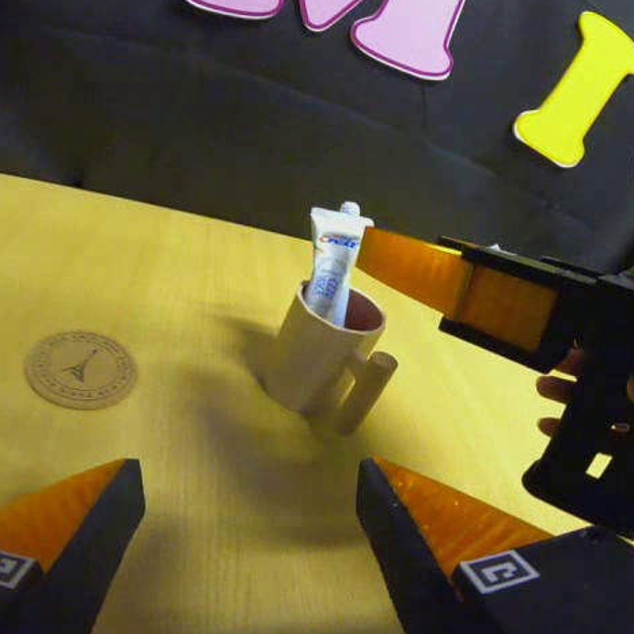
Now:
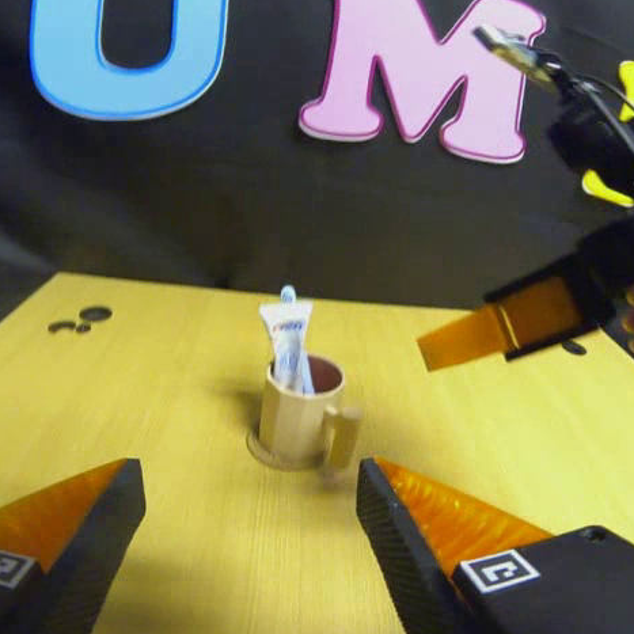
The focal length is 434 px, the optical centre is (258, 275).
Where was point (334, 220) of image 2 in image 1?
[206, 115]
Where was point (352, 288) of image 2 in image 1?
[218, 198]
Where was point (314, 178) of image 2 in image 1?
[188, 60]
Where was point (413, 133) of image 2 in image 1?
[318, 22]
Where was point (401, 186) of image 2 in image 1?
[293, 83]
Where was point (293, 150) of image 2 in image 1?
[170, 23]
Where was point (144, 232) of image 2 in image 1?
out of view
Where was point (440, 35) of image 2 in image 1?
out of view
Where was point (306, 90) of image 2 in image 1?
out of view
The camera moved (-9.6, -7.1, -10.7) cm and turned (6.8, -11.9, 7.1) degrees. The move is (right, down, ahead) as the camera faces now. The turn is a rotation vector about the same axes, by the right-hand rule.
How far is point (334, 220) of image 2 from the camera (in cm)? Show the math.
Match in image 1: (206, 115)
Lens distortion: too large to triangulate
Estimated depth: about 65.5 cm
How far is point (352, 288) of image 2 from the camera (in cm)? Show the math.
Match in image 1: (218, 198)
Lens distortion: too large to triangulate
Estimated depth: about 72.2 cm
